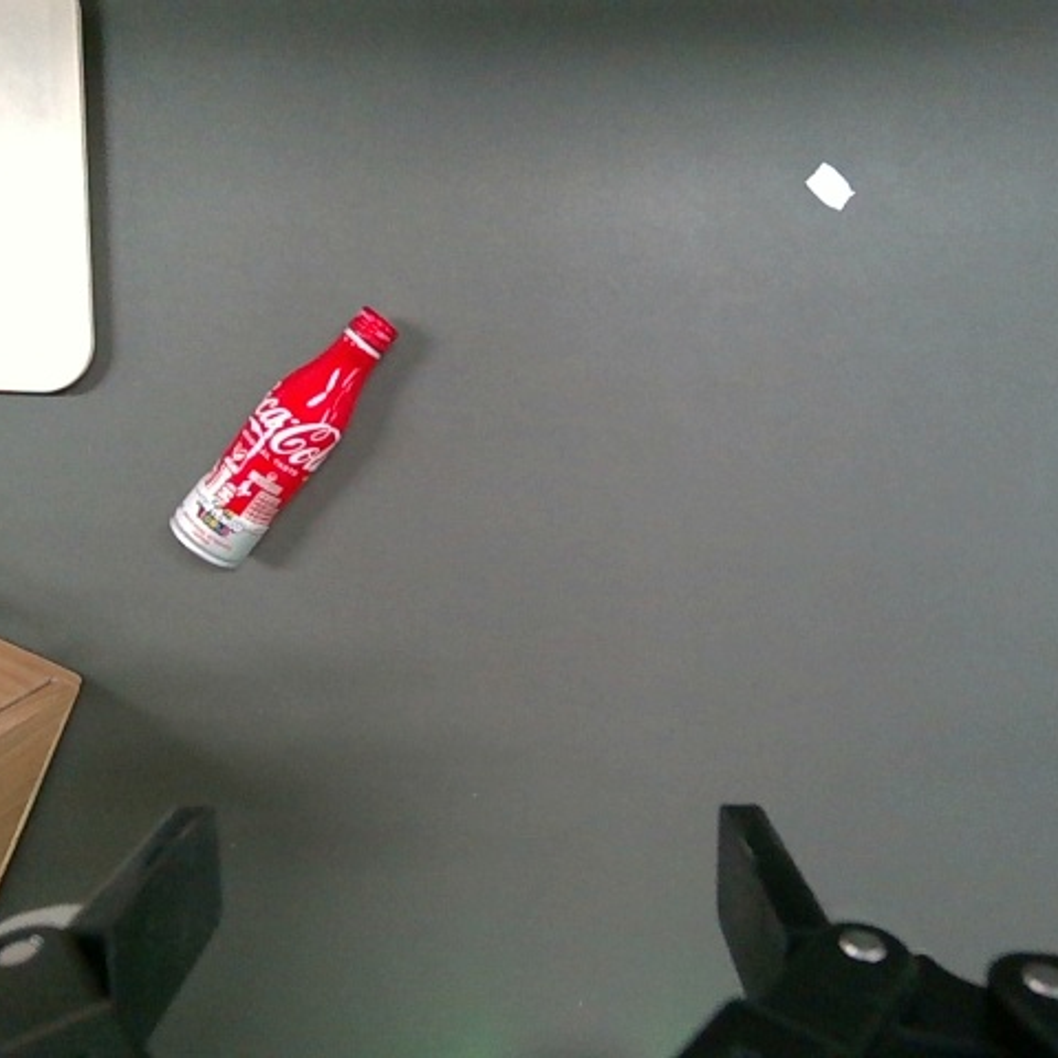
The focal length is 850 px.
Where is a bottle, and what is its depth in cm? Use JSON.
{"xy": [283, 441], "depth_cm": 51.7}
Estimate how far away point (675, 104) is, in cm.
53.6
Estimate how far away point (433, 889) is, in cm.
61.2
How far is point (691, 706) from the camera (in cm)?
59.3
